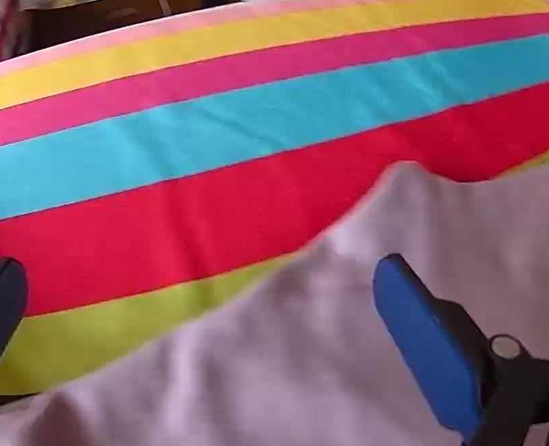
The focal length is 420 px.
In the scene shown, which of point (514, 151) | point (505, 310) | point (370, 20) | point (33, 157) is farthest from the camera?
point (370, 20)

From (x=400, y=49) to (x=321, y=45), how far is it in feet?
0.23

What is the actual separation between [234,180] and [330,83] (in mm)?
113

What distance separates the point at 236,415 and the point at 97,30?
1.11m

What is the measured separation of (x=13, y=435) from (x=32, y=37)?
1103 mm

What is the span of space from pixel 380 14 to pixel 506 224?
234 millimetres

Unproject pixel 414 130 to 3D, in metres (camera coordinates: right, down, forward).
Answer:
(0.099, -0.060, 0.276)

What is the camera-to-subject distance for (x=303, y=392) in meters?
0.18

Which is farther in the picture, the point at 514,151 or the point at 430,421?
the point at 514,151

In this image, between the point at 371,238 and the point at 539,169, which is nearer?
the point at 371,238

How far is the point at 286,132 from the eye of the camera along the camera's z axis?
0.27 metres

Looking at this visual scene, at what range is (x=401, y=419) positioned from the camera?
177mm

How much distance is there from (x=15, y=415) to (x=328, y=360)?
147 millimetres

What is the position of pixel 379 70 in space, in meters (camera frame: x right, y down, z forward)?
(0.086, -0.115, 0.307)

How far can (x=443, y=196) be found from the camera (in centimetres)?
22.8

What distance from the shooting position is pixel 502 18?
1.246ft

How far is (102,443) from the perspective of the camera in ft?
0.51

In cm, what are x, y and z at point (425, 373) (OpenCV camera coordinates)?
(3.7, 3.7, 9.2)

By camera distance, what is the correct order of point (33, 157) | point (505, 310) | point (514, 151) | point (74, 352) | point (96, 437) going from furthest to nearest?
1. point (514, 151)
2. point (33, 157)
3. point (505, 310)
4. point (74, 352)
5. point (96, 437)

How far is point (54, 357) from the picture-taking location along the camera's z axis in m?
0.18

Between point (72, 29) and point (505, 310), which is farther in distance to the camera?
point (72, 29)

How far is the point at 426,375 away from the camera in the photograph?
0.301 feet

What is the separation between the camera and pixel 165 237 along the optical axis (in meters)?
0.22
